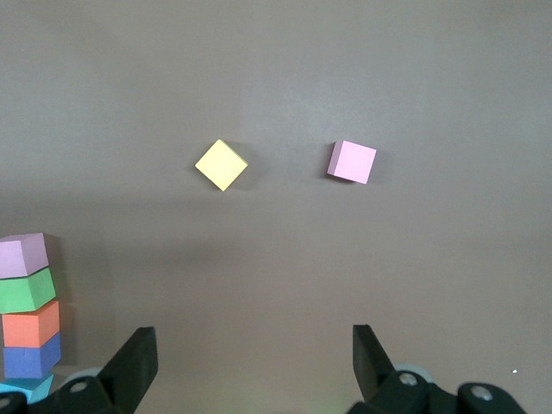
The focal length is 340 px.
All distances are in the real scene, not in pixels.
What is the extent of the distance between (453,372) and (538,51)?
25.57 inches

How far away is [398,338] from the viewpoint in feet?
2.240

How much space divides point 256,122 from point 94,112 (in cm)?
28.6

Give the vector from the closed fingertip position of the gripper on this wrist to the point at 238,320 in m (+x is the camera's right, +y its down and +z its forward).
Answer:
(-0.067, 0.162, 0.496)

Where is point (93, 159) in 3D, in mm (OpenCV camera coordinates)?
(-332, -87, 597)

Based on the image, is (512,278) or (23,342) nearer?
(23,342)

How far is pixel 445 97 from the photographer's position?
60.9 centimetres

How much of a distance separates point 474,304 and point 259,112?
1.897 feet

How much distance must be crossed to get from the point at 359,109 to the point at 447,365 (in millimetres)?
561

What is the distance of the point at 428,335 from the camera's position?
685mm

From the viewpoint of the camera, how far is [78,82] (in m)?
0.574

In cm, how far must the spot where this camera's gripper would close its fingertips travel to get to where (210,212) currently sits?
47.6

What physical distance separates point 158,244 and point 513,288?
0.716 m

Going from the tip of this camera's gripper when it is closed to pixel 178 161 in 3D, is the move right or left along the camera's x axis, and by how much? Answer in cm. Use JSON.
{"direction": "left", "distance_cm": 17.0}

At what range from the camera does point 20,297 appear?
567mm

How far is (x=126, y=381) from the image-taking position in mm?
118

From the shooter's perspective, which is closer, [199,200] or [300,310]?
[199,200]

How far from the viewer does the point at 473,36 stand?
1.948 feet

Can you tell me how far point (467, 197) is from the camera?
0.641 meters

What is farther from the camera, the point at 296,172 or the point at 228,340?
the point at 228,340

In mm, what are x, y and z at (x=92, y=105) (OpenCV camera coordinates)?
(-325, -181, 582)

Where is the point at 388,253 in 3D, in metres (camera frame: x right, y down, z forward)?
(0.216, 0.088, 0.652)

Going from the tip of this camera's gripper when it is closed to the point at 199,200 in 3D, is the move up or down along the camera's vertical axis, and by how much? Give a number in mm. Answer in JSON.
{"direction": "up", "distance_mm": 74}

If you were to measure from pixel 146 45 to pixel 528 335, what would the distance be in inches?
37.04

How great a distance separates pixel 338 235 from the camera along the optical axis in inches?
25.24
